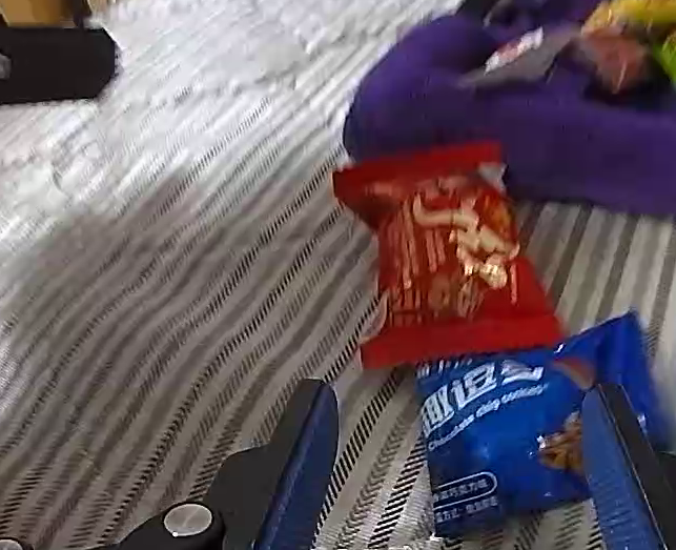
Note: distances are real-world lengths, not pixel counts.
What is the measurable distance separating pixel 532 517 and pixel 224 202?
154 millimetres

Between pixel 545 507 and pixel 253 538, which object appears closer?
pixel 253 538

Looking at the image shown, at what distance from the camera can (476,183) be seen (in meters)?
0.187

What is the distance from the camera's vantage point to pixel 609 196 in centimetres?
19.4

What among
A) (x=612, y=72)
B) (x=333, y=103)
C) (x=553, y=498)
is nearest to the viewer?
(x=553, y=498)

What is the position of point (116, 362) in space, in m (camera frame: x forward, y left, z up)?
(0.194, 0.070, -0.027)

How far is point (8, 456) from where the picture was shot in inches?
6.90

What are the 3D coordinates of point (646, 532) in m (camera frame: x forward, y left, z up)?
(0.074, -0.039, -0.035)

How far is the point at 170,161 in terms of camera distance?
25.9 centimetres

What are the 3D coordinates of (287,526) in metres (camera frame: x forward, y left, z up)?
(0.086, 0.008, -0.035)

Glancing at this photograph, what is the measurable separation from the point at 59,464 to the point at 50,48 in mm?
113

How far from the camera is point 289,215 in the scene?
0.744 ft

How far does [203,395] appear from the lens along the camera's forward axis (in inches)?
7.15

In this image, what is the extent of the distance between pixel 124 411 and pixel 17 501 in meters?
0.044

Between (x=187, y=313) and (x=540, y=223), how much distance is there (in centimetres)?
11.8

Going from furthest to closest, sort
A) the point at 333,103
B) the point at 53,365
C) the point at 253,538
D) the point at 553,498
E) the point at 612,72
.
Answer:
the point at 333,103 → the point at 612,72 → the point at 53,365 → the point at 553,498 → the point at 253,538

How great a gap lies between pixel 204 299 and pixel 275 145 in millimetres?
79

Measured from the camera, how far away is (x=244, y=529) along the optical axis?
0.080m

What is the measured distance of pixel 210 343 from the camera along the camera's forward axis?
0.194 m

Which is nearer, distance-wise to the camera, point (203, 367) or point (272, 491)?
point (272, 491)

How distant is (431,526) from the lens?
0.147m

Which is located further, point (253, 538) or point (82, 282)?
point (82, 282)

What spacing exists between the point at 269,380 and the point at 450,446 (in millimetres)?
59
